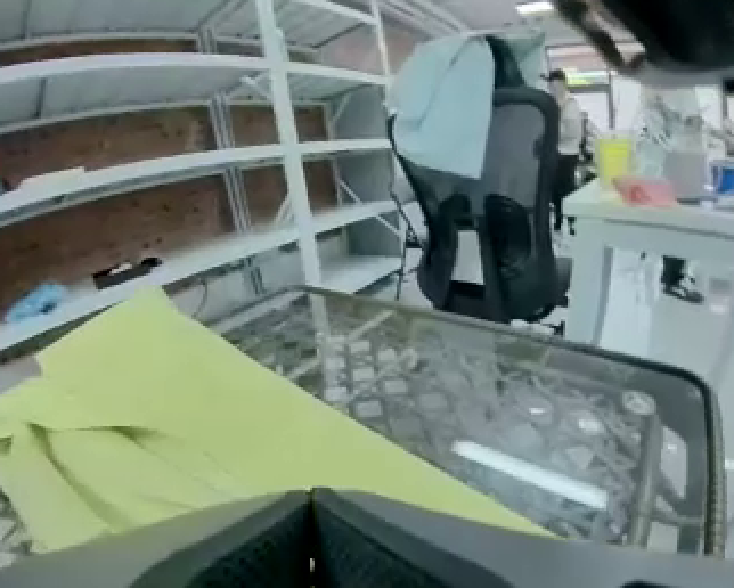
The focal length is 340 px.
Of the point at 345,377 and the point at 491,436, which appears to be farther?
the point at 345,377

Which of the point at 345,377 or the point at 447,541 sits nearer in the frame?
the point at 447,541

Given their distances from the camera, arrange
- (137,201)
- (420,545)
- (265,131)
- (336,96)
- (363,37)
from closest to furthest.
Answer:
(420,545) → (137,201) → (265,131) → (336,96) → (363,37)

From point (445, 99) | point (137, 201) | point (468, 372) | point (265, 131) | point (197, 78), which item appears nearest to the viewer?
point (468, 372)

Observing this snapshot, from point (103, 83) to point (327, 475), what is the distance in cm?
166.1

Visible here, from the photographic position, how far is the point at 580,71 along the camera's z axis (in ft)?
14.177

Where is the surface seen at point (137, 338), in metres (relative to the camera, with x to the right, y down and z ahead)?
(-0.272, 0.050, 0.351)

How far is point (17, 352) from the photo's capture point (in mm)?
1120

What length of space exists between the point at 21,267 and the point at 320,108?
7.580 ft

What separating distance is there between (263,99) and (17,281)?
1837 millimetres

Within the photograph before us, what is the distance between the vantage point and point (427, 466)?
198mm

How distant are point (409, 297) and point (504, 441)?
2.120 m

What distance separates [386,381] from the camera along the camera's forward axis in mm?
340

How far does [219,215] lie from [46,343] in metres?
1.244

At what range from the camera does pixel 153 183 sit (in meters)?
1.622

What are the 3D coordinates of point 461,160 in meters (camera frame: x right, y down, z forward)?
(0.238, -0.329, 0.835)

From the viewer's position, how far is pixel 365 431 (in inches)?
9.19

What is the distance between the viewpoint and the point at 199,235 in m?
1.906

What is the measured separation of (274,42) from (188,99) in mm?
621

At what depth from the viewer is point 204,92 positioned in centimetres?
163.3

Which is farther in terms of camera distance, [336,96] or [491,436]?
[336,96]

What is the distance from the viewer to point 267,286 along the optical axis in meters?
2.272

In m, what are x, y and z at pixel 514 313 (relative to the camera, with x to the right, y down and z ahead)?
(0.455, 0.054, 1.047)
